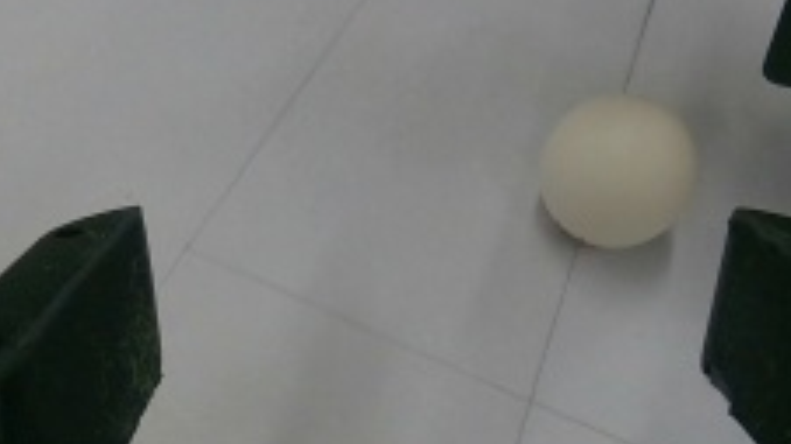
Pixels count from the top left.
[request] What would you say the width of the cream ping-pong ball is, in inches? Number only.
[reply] 1.5
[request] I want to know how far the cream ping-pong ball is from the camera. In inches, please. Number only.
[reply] 7.3
